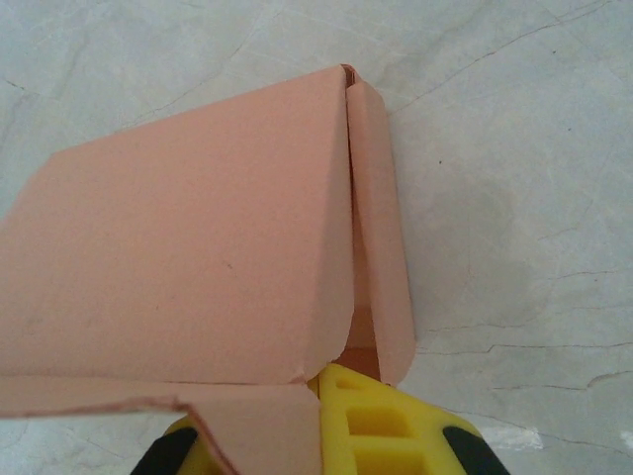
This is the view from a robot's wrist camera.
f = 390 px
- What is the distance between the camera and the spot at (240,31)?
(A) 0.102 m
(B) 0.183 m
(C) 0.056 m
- (B)
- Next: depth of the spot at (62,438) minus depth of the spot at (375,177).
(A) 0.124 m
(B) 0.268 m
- (A)
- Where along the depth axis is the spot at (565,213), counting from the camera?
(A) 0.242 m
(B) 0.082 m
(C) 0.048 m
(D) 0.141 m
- (D)
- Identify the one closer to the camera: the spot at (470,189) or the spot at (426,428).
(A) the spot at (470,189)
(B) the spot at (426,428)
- (B)
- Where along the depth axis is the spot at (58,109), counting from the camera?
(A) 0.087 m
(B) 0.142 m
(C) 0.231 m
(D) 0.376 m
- (C)
